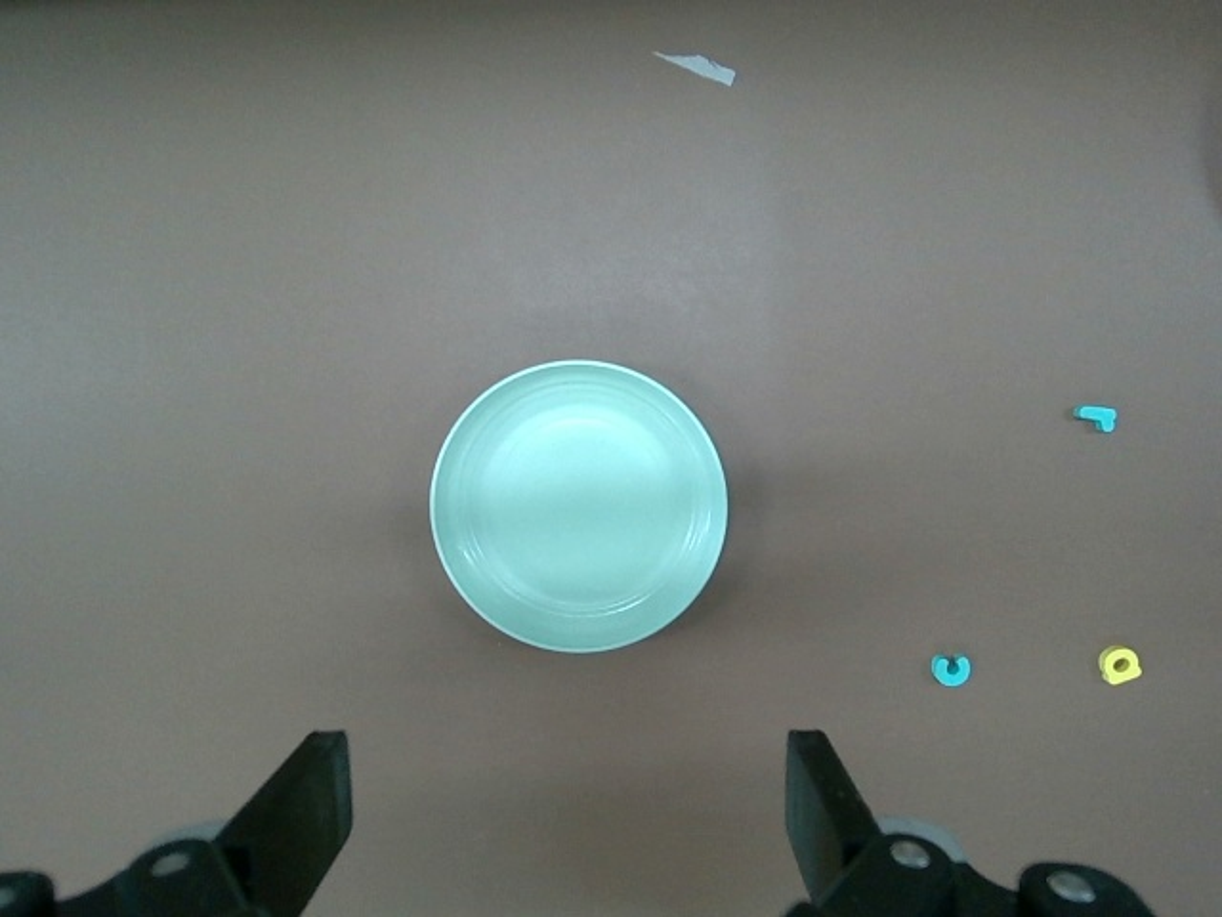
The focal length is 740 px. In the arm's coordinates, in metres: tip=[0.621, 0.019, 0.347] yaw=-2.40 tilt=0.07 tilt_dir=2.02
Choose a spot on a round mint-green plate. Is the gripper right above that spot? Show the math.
Round mint-green plate: pixel (579, 495)
Where the gripper would land: (612, 478)
Gap right in the picture ≈ -0.024 m
Gap up in the picture ≈ -0.012 m
Picture right, in the arm's axes = (cos(yaw), sin(yaw)) = (cos(-2.40), sin(-2.40)) = (-0.737, -0.675)
Picture up, in the arm's axes = (-sin(yaw), cos(yaw)) = (0.675, -0.737)
Move = gap right × picture right + gap up × picture up = -0.024 × (-0.737, -0.675) + (-0.012) × (0.675, -0.737) = (0.010, 0.025) m
Goal = tip + move = (0.621, 0.019) + (0.010, 0.025) = (0.631, 0.044) m
Distance to move = √(0.010² + 0.025²) = 0.027 m
Lined up (within 0.02 m)? 0.027 ≥ 0.02, so no
